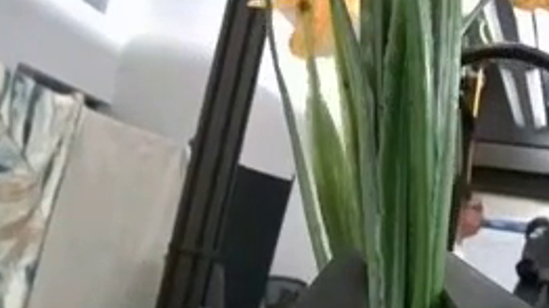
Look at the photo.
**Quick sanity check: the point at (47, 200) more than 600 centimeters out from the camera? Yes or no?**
no

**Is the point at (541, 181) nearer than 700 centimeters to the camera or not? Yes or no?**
yes

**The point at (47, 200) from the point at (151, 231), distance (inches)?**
about 25.0 inches

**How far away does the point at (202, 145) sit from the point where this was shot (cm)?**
about 60.2 centimeters

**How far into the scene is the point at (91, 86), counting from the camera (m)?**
about 3.918 meters

